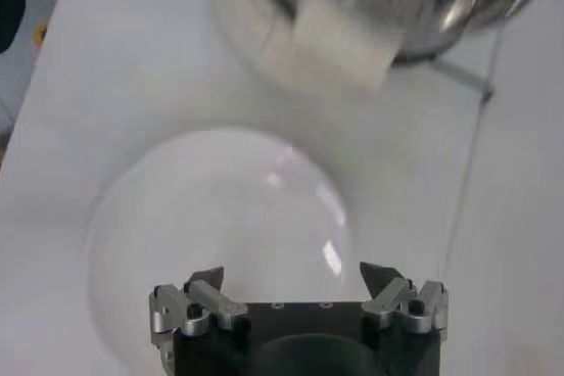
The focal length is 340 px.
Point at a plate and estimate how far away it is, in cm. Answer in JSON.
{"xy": [225, 201], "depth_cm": 40.5}
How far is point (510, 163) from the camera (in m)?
0.53
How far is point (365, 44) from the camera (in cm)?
24.3
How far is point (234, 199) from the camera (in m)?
0.41
